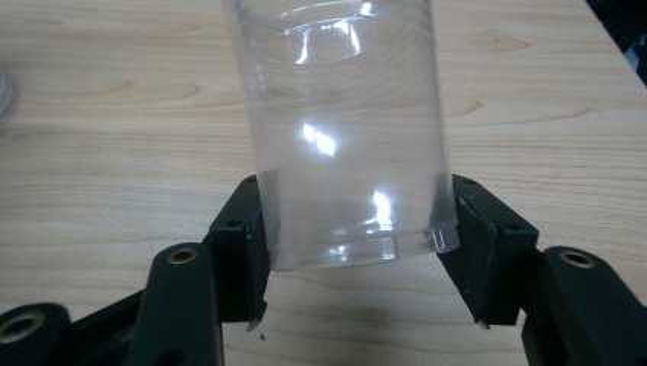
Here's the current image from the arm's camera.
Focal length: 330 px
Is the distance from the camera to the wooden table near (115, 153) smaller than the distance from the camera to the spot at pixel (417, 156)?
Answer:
no
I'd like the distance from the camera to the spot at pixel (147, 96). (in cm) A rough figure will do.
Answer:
19 centimetres
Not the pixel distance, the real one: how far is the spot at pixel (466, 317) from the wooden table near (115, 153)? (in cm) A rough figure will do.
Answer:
18 centimetres
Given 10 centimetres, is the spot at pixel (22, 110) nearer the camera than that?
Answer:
no
